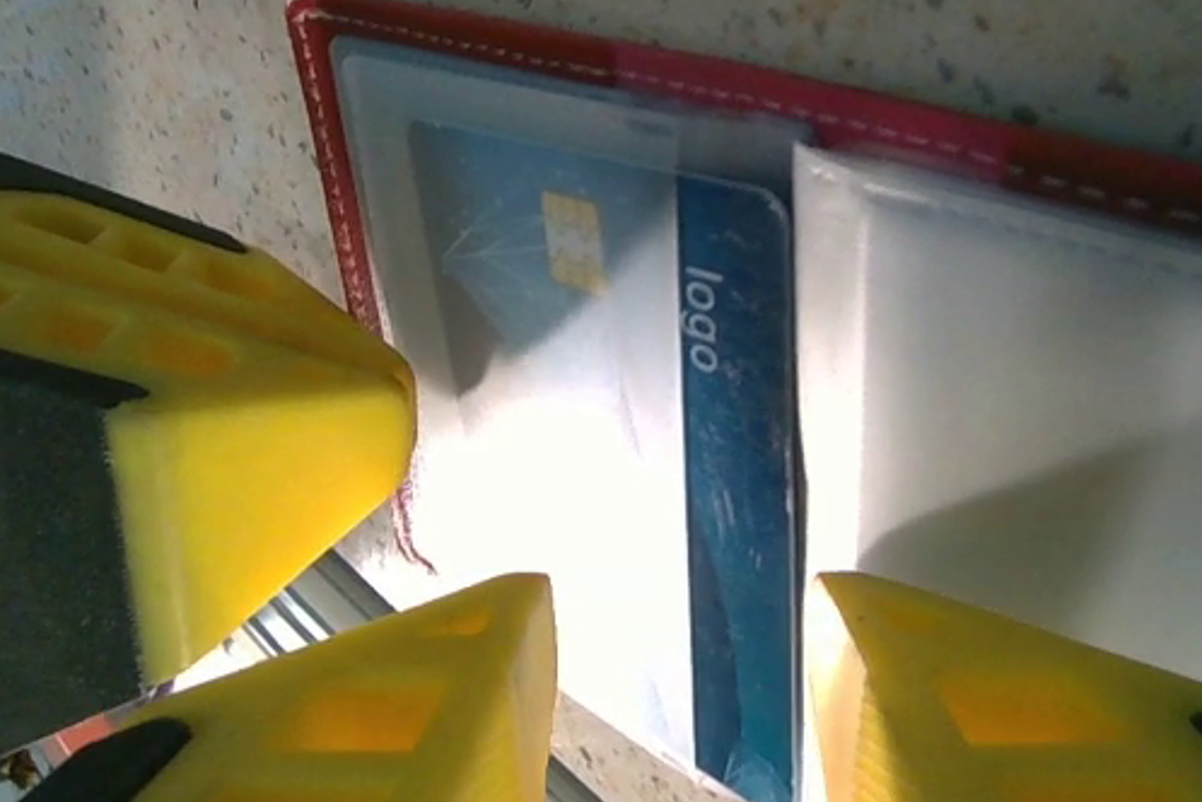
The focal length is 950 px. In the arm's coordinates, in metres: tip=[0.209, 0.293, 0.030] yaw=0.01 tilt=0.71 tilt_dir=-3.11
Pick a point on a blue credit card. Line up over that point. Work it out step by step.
Blue credit card: at (737, 479)
Spot straight below the gripper: (762, 544)
Gap right in the picture ≈ -0.004 m
Gap up in the picture ≈ 0.008 m
Picture right, in the arm's axes = (cos(yaw), sin(yaw)) = (cos(0.01), sin(0.01)) = (1.000, 0.010)
Picture up, in the arm's axes = (-sin(yaw), cos(yaw)) = (-0.010, 1.000)
Move = gap right × picture right + gap up × picture up = -0.004 × (1.000, 0.010) + 0.008 × (-0.010, 1.000) = (-0.004, 0.008) m
Goal = tip + move = (0.209, 0.293) + (-0.004, 0.008) = (0.205, 0.301) m
Distance to move = √((-0.004)² + 0.008²) = 0.009 m
Lined up already (within 0.02 m)? 0.009 < 0.02, so yes
